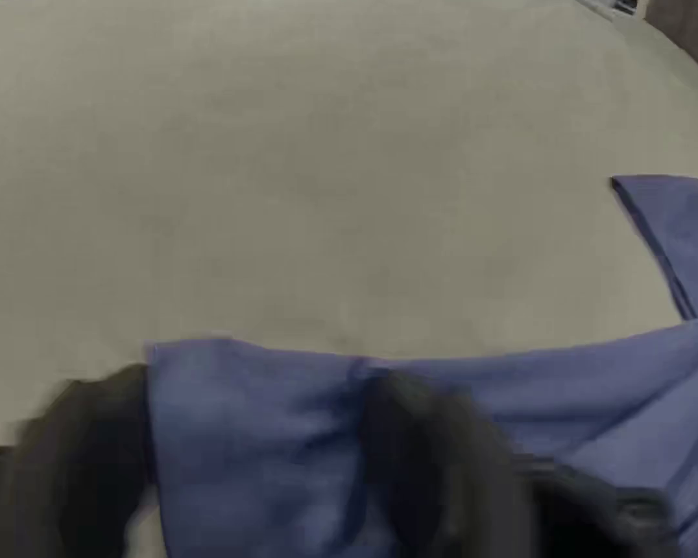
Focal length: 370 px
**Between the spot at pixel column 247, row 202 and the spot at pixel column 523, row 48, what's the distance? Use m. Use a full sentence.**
The direct distance between the spot at pixel column 247, row 202 and the spot at pixel column 523, row 48 works out to 0.328 m.

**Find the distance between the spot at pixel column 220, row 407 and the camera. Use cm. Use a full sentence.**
The estimated depth of the spot at pixel column 220, row 407 from the camera is 9.5 cm.

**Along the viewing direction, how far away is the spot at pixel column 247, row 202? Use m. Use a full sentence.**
Relative to the camera, the spot at pixel column 247, row 202 sits at a depth of 0.147 m.

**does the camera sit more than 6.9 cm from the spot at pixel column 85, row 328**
yes

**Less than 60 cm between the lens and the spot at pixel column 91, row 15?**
yes

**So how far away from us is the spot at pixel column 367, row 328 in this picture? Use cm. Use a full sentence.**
The spot at pixel column 367, row 328 lies at roughly 12.7 cm from the camera.

